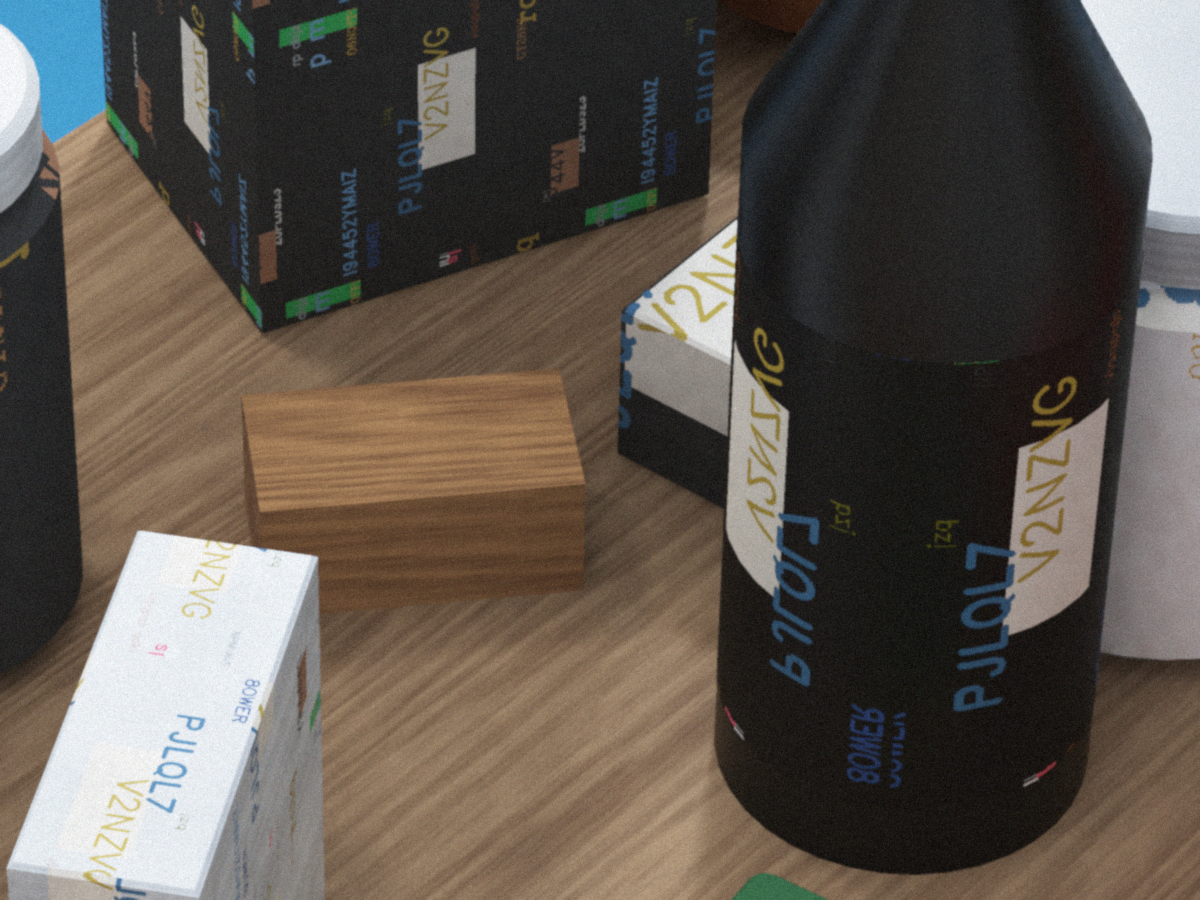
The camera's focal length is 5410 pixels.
As for the spot at pixel column 763, row 14 and the spot at pixel column 765, row 93, the farther away is the spot at pixel column 763, row 14.
In this image, the depth of the block located at column 420, row 488 is roughly 931 mm.
The distance from the spot at pixel column 519, row 429 to the block located at column 420, row 488 is 23 mm.
The spot at pixel column 100, row 75 lies at roughly 2427 mm from the camera.
Relative to the camera, the spot at pixel column 519, row 429 sits at a depth of 943 mm.
The spot at pixel column 642, row 422 lies at roughly 966 mm from the camera.
The distance from the camera to the spot at pixel column 603, row 117 comes out to 1008 mm.
